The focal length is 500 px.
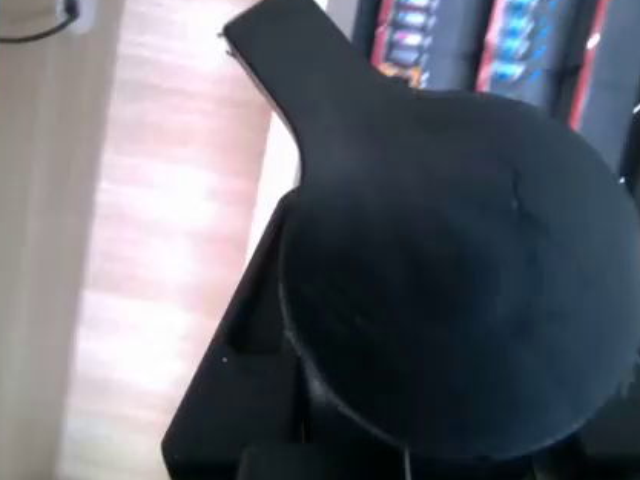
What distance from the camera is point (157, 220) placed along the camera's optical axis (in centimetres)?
61.8

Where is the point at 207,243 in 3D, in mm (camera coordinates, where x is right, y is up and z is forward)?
(-134, -3, 613)

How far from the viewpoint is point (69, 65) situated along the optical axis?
528 millimetres

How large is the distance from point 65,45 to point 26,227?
18.8 cm

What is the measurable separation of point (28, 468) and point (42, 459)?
0.075 ft

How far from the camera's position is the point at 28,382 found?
0.581 meters

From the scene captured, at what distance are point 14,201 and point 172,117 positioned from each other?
0.635 ft

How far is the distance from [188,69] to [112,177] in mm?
159

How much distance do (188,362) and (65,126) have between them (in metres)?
0.307

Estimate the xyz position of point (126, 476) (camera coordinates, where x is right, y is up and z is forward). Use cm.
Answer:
(-24.7, -30.3, 66.4)

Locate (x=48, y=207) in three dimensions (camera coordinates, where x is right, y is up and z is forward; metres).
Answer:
(-0.287, 0.035, 0.546)

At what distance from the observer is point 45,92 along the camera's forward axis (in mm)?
501

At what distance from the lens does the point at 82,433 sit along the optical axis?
664 mm

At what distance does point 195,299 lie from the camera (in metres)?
0.623

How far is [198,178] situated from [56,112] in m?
0.161

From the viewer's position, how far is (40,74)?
48.7cm

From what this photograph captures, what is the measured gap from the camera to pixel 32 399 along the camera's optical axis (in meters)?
0.599

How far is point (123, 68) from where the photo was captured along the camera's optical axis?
604 mm
